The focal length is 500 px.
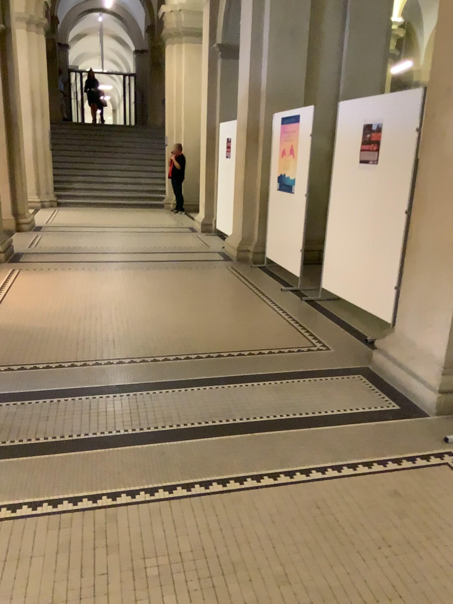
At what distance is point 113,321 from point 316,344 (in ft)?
5.66

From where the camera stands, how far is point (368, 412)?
293 cm

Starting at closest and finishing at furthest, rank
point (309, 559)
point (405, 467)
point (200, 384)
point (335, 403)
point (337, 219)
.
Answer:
1. point (309, 559)
2. point (405, 467)
3. point (335, 403)
4. point (200, 384)
5. point (337, 219)

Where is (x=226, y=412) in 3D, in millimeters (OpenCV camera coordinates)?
(5, 679, 2891)

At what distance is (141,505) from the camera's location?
2.08 m

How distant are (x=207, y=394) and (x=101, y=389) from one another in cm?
66

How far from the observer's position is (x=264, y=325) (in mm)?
4316

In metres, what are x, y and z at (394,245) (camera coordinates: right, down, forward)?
(1.35, -0.40, 4.01)

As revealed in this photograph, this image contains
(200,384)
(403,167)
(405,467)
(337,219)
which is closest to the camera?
(405,467)

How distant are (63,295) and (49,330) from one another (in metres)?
1.00

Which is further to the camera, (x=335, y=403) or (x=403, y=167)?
(x=403, y=167)

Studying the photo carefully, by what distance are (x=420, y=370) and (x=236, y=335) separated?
1.49m

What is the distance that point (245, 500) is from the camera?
2137 millimetres

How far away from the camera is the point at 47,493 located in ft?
6.97

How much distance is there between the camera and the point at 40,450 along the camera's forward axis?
241cm

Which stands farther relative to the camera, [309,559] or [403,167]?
[403,167]

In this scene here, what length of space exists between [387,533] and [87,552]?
116cm

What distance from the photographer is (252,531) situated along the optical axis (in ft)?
6.48

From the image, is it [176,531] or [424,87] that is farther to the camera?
[424,87]

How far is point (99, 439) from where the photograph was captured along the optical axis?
254cm

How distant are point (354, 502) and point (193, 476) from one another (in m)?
0.71

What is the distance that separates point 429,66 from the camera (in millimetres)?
2980

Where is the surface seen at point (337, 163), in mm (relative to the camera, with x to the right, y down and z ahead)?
(1071, -1269, 4793)
